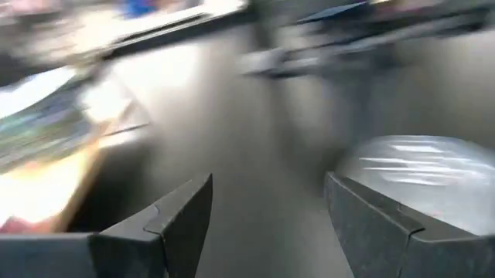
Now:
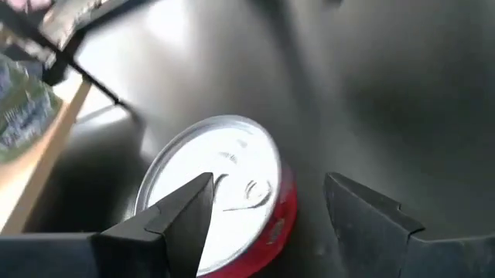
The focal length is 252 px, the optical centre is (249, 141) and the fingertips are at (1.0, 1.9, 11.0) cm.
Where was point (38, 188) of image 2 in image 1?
[80, 196]
